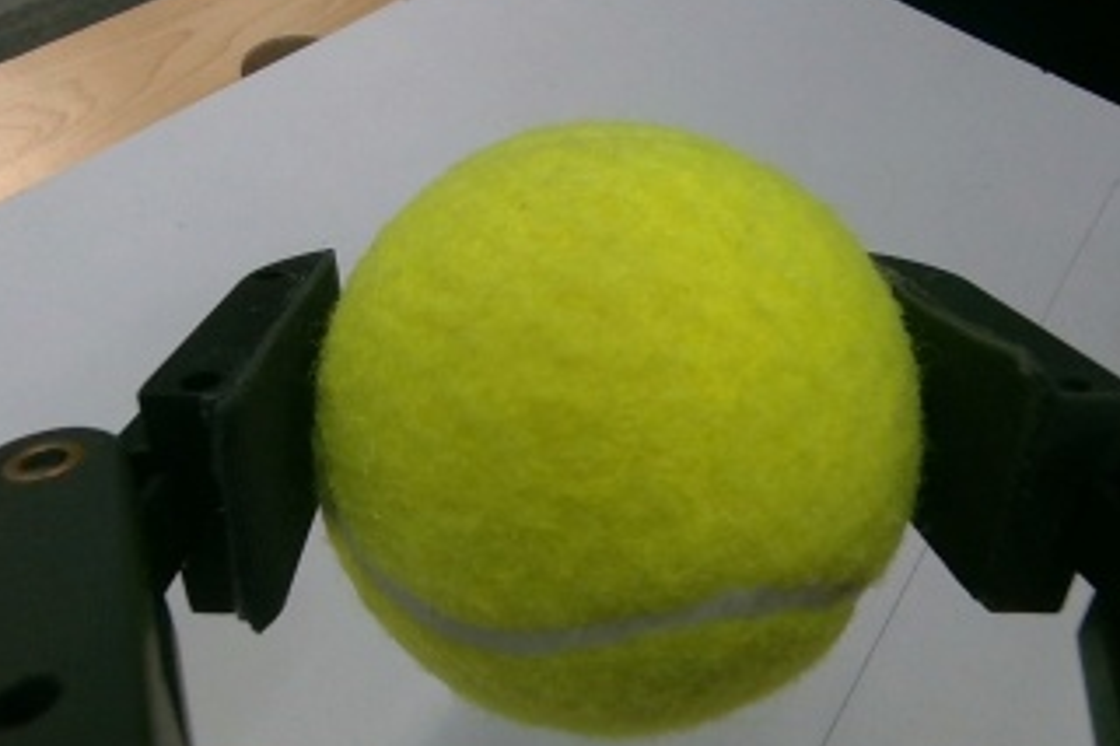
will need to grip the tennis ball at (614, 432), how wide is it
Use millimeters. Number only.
67
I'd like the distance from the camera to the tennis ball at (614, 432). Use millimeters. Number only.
70
